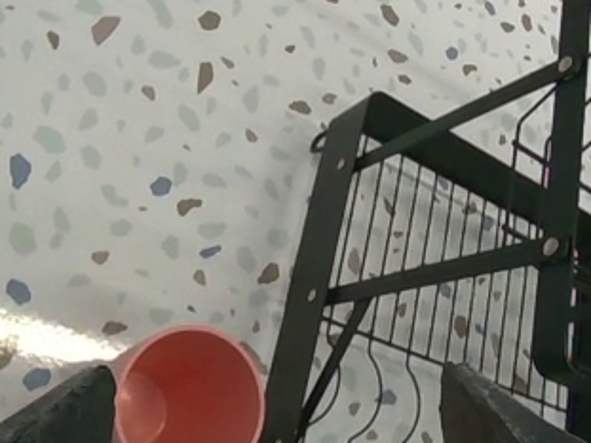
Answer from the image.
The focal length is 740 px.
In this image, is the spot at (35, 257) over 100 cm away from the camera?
Nope
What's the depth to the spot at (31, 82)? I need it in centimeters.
46.7 cm
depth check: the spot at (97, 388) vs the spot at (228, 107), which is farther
The spot at (228, 107)
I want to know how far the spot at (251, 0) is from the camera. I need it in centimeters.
56.9 cm
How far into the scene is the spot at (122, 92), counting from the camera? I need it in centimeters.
49.6 cm
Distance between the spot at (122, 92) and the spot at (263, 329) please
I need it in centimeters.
18.4 cm
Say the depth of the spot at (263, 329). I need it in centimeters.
50.6 cm
